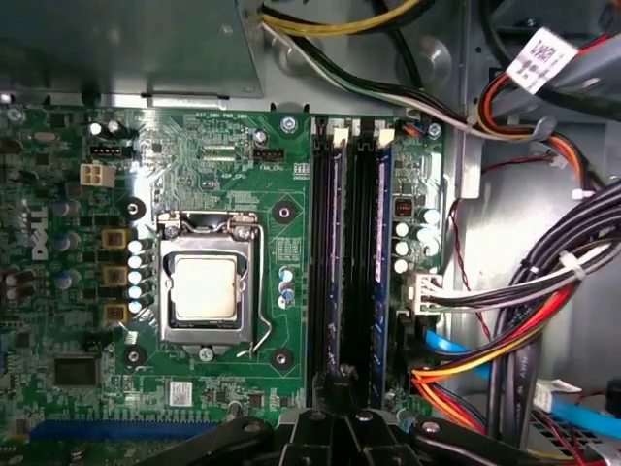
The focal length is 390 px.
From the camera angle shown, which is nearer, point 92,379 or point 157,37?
point 157,37

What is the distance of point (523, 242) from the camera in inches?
8.48

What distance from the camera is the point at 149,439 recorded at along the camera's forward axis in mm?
187

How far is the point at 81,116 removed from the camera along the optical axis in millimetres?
185

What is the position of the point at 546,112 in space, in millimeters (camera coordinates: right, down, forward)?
(114, -60, 182)

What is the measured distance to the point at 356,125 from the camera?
186mm

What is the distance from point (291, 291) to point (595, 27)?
0.661 feet

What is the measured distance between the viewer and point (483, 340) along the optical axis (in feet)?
0.698

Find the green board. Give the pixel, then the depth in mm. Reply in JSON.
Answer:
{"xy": [224, 147], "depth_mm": 191}

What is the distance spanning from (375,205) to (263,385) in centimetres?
10.9

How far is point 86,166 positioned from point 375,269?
14.3 cm

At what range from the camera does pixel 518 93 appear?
0.153m

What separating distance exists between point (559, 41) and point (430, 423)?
11.5 centimetres

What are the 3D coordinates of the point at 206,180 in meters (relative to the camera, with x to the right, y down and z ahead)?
(-0.051, -0.029, 0.191)

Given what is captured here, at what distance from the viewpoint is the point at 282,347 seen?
19.8 centimetres

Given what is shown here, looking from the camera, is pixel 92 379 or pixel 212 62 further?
pixel 92 379

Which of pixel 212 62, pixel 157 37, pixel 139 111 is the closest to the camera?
pixel 157 37

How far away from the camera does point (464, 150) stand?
200 mm
